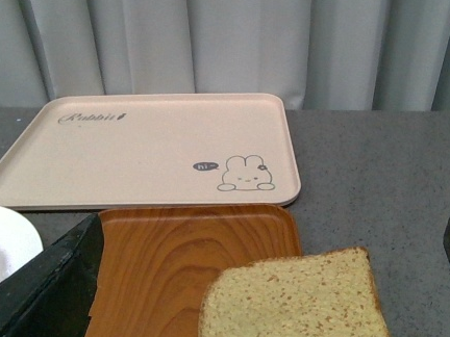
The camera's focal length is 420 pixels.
1. Does the end effector need a leftward or rightward shift to align with the plate @ (7, 240)?
left
2. Advance the TCP 400 mm along its approach direction: would it remain short of the plate @ (7, 240)? True or false?
false
3. For the gripper to line up with the plate @ (7, 240), what vertical move in the gripper's own frame is needed (mm)? No need to be exact. Just the number. Count up as positive.
-219
